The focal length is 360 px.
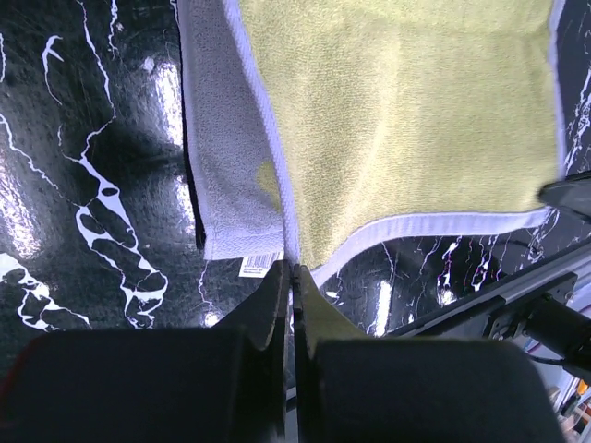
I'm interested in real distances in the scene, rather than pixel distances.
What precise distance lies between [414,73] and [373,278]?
17.0 cm

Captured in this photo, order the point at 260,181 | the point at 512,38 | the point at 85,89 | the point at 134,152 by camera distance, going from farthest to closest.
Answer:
the point at 512,38
the point at 260,181
the point at 134,152
the point at 85,89

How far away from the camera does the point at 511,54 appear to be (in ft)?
0.796

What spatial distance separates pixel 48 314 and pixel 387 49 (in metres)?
0.241

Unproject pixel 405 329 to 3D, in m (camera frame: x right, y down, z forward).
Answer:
(0.114, 0.110, 0.377)

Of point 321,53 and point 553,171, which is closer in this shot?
point 321,53

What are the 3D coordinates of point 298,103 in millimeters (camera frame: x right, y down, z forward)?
(1, -60, 178)

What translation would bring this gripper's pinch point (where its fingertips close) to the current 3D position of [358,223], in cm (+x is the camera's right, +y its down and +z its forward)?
(3.8, -2.0, 5.9)

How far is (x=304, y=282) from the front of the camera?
0.115 metres

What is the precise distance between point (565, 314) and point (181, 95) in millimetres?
536

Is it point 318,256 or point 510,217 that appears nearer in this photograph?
point 318,256

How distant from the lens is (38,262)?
18.0cm

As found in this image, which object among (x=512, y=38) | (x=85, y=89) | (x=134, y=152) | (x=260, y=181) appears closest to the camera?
(x=85, y=89)

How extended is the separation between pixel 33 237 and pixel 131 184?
5.2 centimetres

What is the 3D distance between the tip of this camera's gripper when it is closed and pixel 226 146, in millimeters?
88

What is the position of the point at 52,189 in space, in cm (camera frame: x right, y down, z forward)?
(-11.7, -1.7, 17.0)

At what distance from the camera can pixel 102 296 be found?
20.3 centimetres

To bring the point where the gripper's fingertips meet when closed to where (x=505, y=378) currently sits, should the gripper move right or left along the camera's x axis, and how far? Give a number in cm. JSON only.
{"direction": "right", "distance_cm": 2.1}

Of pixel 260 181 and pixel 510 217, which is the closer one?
pixel 260 181

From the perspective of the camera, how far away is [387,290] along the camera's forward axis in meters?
0.334

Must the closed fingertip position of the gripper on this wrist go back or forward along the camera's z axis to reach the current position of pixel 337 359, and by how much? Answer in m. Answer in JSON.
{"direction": "back", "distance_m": 0.109}

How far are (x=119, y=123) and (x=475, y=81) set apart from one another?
8.56 inches

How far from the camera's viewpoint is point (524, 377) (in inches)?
1.26

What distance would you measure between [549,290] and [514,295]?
74mm

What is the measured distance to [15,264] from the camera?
0.574ft

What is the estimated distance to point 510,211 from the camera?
252mm

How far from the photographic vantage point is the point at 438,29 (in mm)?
225
